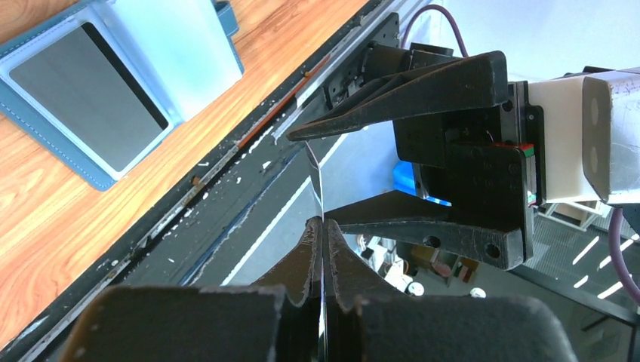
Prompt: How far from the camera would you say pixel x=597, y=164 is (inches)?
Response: ~4.9 inches

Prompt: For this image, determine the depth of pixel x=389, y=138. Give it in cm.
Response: ~69.4 centimeters

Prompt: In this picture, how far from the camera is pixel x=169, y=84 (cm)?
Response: ~24.1 centimeters

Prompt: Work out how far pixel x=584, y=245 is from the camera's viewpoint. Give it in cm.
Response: ~398.8 centimeters

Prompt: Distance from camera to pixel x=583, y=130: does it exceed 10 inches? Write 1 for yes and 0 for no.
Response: 0

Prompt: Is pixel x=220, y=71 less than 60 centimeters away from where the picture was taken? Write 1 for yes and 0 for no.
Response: 1

